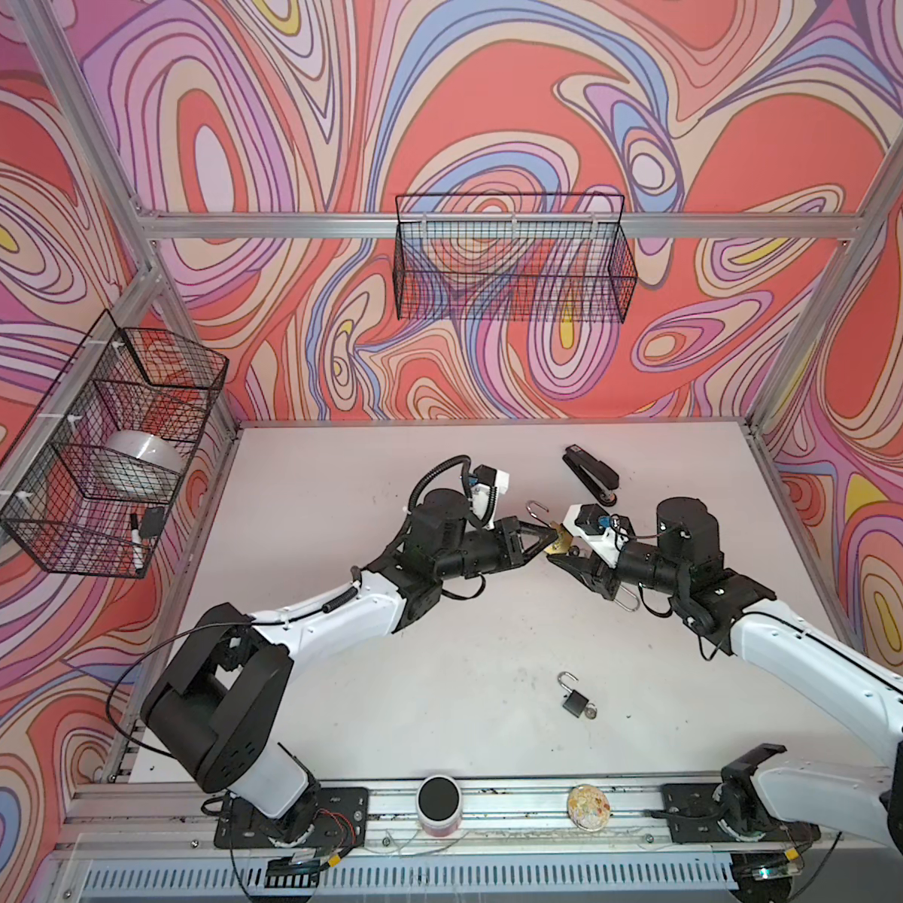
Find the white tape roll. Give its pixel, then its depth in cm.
(142, 463), 70.7 cm
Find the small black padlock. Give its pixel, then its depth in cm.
(576, 702), 83.9 cm
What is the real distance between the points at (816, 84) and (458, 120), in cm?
52.3
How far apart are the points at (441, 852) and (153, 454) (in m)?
0.66
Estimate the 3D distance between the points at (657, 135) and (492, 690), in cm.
90.3
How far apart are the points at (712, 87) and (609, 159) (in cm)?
16.5
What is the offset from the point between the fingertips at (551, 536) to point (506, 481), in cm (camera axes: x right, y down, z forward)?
-6.6, -7.9, -2.0
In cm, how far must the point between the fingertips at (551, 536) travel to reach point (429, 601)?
22.4
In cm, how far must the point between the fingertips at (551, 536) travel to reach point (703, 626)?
24.9
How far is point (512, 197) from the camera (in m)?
0.93
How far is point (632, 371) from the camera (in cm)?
119.0
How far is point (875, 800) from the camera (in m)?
0.48
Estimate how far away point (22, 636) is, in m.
0.69
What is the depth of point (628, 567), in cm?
70.8
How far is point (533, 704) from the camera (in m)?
0.85
